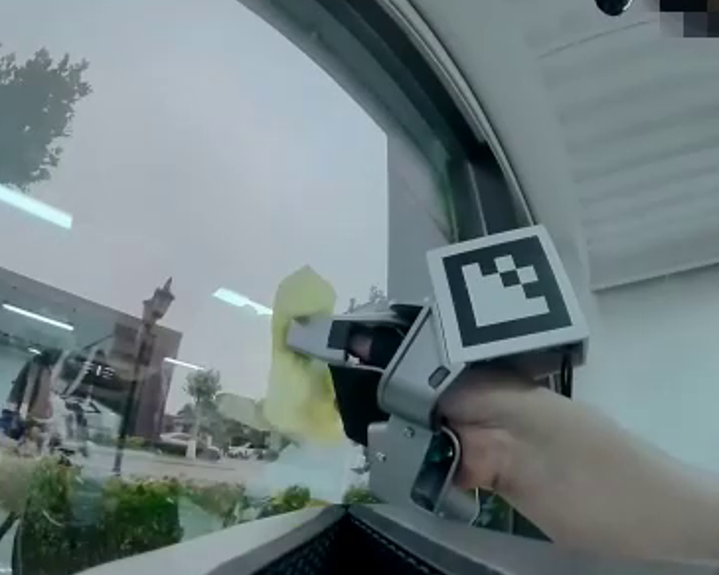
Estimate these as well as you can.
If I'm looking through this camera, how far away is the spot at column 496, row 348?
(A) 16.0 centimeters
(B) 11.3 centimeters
B

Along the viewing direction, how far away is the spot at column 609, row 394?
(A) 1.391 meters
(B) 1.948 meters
A

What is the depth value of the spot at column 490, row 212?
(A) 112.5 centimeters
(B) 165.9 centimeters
A

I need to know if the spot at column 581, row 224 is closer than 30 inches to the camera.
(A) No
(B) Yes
A

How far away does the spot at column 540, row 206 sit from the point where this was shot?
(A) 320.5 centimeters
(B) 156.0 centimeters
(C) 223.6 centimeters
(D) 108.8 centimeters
B

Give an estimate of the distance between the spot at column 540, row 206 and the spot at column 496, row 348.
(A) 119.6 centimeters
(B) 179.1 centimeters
B

